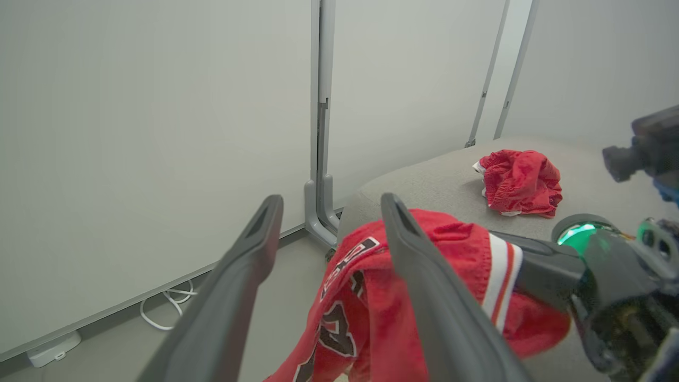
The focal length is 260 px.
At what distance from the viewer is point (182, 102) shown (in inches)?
21.41

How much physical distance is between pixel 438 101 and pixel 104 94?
1.16 metres

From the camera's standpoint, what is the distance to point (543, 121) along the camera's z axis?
1222 millimetres

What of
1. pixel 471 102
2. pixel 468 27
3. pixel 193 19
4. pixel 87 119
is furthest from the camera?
pixel 471 102

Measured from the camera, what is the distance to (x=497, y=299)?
0.398 ft

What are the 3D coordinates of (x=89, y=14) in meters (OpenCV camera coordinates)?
(-0.417, -0.281, 0.402)

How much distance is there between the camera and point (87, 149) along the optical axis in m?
0.47

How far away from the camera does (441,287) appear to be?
2.40 inches

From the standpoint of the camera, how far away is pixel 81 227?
1.633ft

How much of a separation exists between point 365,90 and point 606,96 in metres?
1.01

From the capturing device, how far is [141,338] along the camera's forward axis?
601 mm

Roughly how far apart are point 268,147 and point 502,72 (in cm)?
128.7

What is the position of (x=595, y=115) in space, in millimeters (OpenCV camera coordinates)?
(1082, -284, 1049)

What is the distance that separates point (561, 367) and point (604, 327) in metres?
0.32

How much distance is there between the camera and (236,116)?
630mm

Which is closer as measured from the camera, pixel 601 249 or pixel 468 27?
pixel 601 249

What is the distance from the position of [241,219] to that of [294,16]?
0.56m

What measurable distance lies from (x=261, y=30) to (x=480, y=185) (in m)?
0.62

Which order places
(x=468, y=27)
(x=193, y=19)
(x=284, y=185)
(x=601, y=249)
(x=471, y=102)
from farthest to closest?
(x=471, y=102)
(x=468, y=27)
(x=284, y=185)
(x=193, y=19)
(x=601, y=249)

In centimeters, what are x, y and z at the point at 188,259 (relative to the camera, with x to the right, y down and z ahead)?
(-40.1, 20.2, 67.6)

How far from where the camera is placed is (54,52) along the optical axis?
1.283ft

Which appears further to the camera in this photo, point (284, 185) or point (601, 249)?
point (284, 185)

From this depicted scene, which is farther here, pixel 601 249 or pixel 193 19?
pixel 193 19
